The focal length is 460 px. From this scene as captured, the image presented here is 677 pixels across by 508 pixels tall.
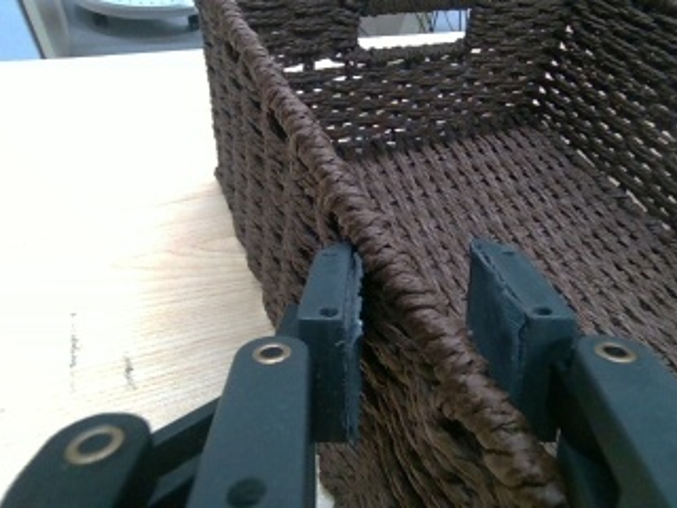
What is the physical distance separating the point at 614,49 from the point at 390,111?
0.16m

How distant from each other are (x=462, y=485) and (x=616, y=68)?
12.72 inches

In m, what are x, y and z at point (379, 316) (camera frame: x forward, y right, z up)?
(0.094, 0.009, -0.013)

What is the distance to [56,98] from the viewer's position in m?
0.34

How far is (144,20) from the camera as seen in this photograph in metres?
1.81

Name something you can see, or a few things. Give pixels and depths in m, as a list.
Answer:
- basket [553, 200]: 0.294 m

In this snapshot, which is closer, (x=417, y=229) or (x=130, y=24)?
(x=417, y=229)

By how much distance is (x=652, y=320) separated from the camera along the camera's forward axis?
0.767ft

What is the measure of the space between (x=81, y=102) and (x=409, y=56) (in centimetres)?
23.8

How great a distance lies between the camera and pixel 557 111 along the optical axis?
0.34 metres

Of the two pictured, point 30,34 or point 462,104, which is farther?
point 30,34

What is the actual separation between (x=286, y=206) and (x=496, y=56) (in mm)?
236

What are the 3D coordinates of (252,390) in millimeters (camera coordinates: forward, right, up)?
(65, -12, -19)

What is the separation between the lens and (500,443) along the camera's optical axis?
0.07m

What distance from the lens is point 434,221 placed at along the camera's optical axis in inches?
10.82

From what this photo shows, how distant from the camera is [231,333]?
0.714 ft

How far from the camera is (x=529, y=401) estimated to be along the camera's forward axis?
7.8 centimetres

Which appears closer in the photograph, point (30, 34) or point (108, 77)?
point (108, 77)
